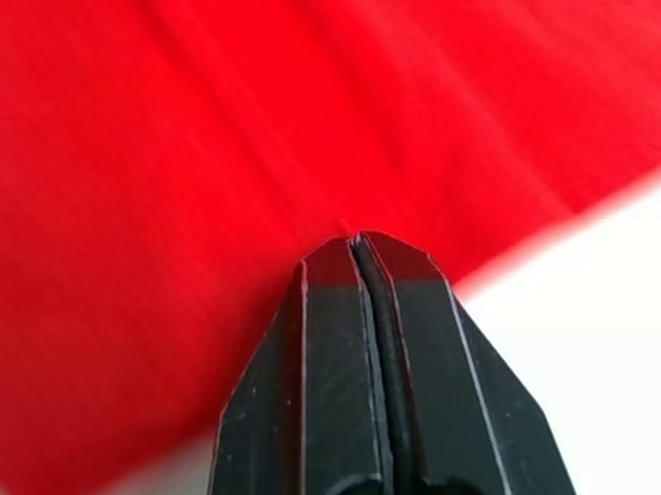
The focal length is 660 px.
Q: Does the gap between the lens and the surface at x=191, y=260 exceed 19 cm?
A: No
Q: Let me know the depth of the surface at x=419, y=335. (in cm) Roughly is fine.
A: Approx. 7 cm
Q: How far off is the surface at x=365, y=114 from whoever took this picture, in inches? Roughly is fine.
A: Approx. 4 in
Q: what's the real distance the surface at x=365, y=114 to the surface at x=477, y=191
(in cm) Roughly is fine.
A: Approx. 2 cm
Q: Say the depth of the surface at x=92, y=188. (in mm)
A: Approx. 94 mm
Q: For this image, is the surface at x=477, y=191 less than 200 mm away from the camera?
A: Yes
